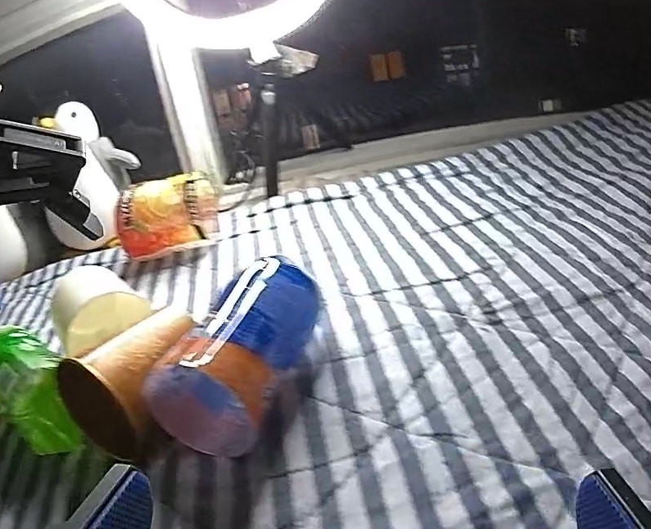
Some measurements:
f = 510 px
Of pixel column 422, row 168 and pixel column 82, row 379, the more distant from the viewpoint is pixel column 422, row 168.
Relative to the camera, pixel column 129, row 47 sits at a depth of 0.655 metres.
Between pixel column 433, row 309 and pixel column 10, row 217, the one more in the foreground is pixel column 433, row 309.
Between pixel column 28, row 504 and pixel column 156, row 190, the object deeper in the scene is pixel column 156, row 190.
